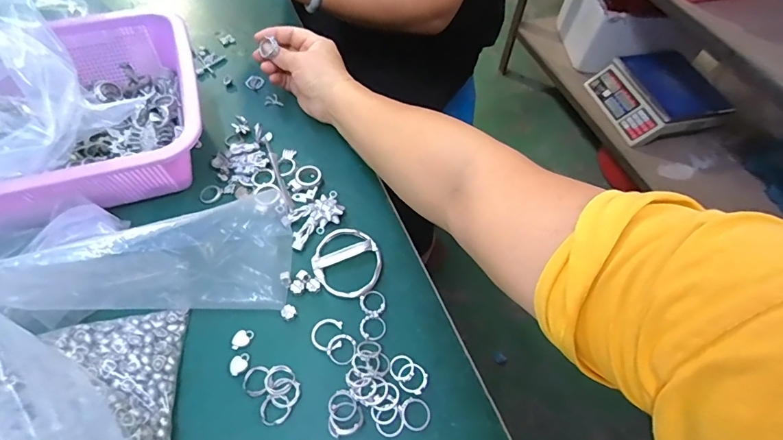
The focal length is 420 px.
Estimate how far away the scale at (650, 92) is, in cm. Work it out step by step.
Edges: (584, 83), (734, 109)
Physical size ≈ 43.1 cm
Size in pixels = √((734 − 584)² + (109 − 83)²) = 152 px
Distance from the camera = focal length × physical size / size in pixels = 420 × 43.1 / 152 = 119.1 cm
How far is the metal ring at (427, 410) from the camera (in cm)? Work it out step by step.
Edges: (414, 398), (414, 431)
Physical size ≈ 2.5 cm
Size in pixels = 431 − 398 = 33 px
Distance from the camera = focal length × physical size / size in pixels = 420 × 2.5 / 33 = 31.8 cm
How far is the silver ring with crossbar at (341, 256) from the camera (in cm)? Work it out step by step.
Edges: (311, 263), (382, 263)
Physical size ≈ 6.3 cm
Size in pixels = 382 − 311 = 71 px
Distance from the camera = focal length × physical size / size in pixels = 420 × 6.3 / 71 = 37.3 cm
